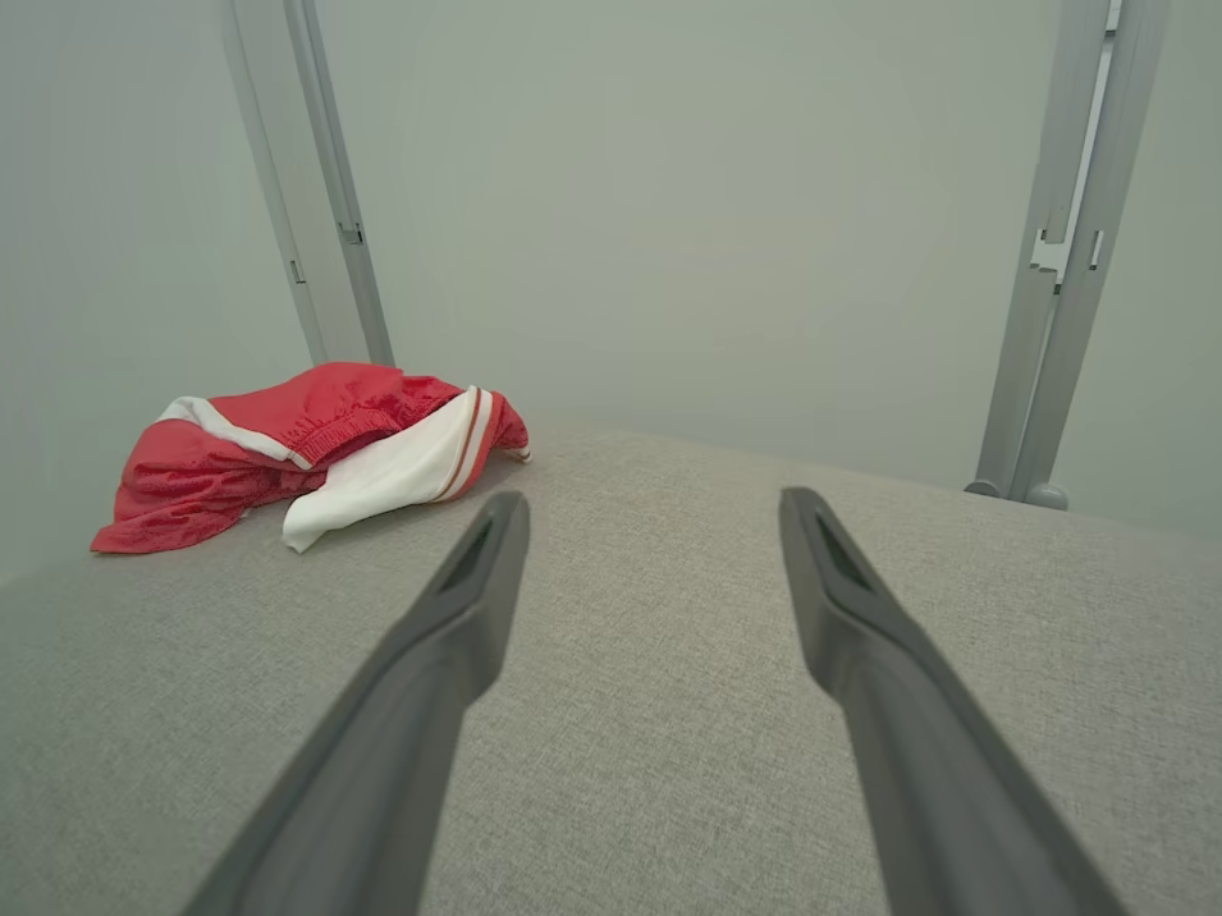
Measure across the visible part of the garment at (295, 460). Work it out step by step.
Physical size ≈ 27.3 cm
Edges: (113, 503), (514, 410)
Size in the image = √((514 - 113)² + (503 - 410)²) = 412 px
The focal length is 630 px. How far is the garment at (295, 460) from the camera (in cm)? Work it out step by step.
Depth = focal length × physical size / size in the image = 630 × 27.3 / 412 = 41.7 cm
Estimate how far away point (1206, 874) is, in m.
0.186
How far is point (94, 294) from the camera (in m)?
0.718
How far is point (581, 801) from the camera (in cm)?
22.4
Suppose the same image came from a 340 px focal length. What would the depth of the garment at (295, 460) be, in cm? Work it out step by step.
Depth = focal length × physical size / size in the image = 340 × 27.3 / 412 = 22.5 cm
